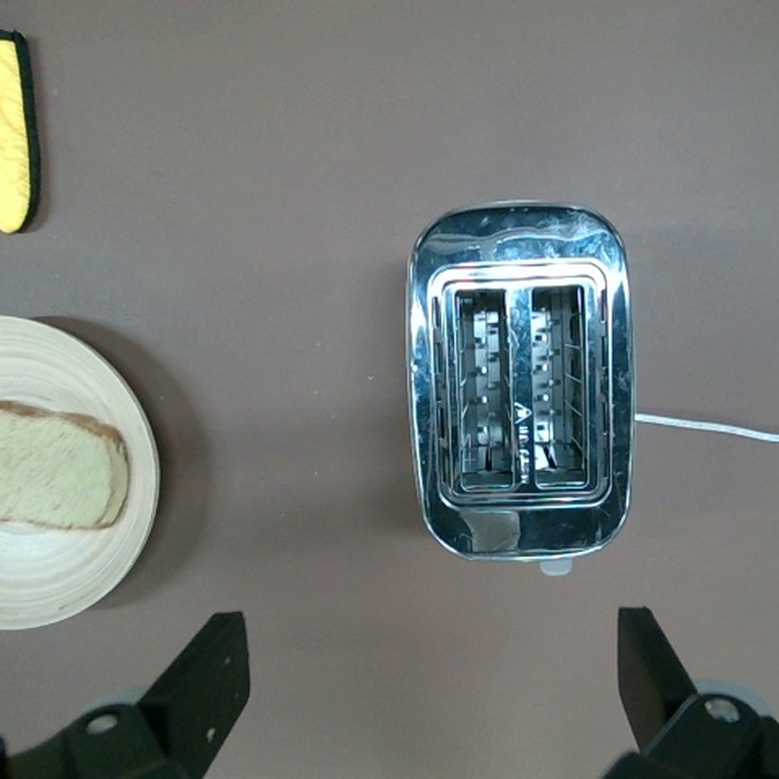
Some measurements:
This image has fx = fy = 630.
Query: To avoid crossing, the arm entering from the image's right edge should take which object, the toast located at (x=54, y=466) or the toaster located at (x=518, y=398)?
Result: the toaster
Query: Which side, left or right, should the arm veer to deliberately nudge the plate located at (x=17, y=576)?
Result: left
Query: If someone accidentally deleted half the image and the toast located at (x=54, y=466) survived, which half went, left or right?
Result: right
